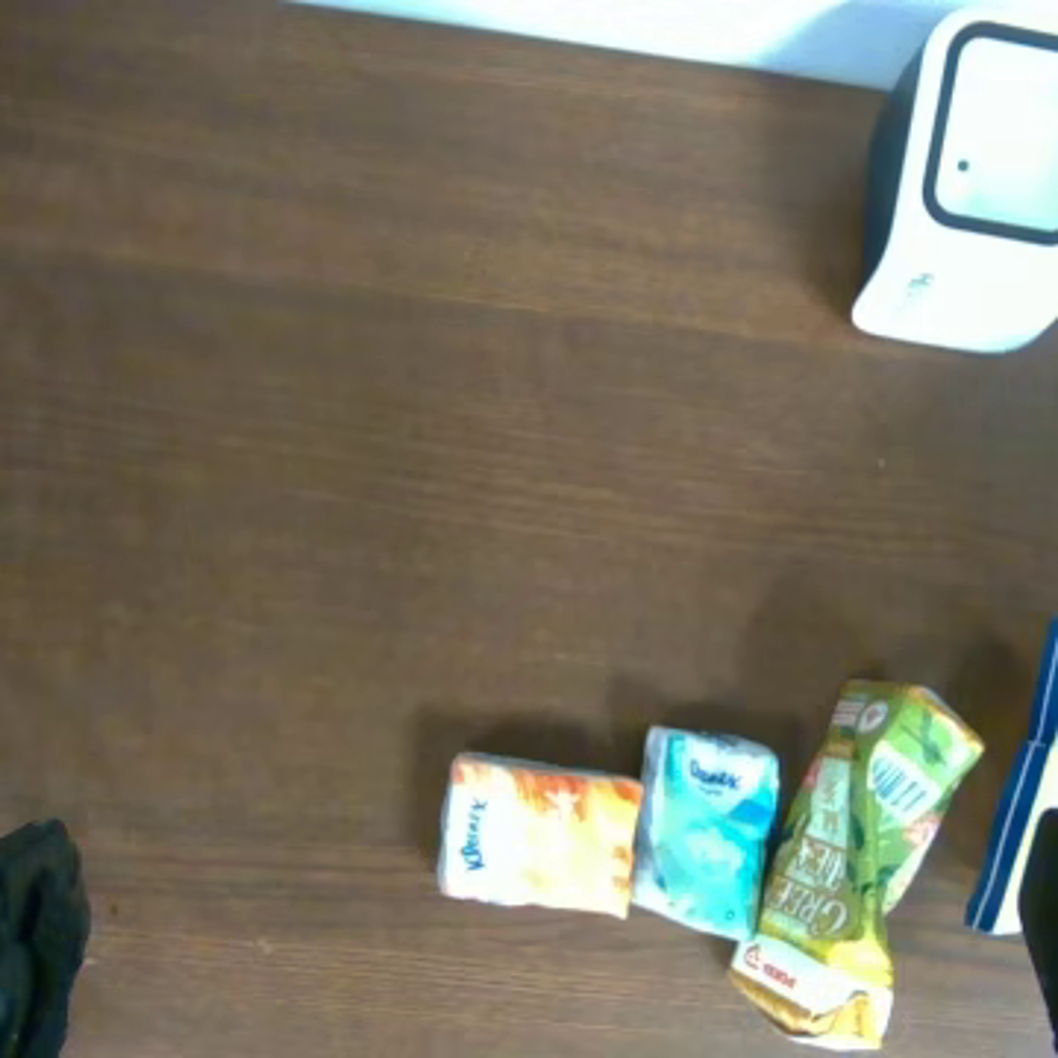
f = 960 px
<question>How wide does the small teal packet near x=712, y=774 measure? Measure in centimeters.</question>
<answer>around 4.9 cm</answer>
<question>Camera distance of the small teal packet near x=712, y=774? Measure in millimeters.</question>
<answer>around 374 mm</answer>
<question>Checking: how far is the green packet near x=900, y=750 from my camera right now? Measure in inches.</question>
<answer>around 14.1 in</answer>
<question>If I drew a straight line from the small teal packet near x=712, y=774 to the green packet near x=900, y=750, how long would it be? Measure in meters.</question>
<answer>around 0.071 m</answer>
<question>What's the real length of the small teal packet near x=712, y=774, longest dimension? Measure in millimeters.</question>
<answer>around 73 mm</answer>
